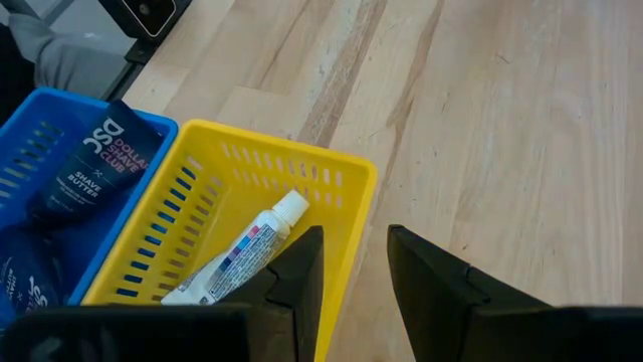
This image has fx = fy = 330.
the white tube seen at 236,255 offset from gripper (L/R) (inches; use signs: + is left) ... 2.3
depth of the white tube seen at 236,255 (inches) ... 7.2
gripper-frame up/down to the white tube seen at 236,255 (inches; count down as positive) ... 1.9
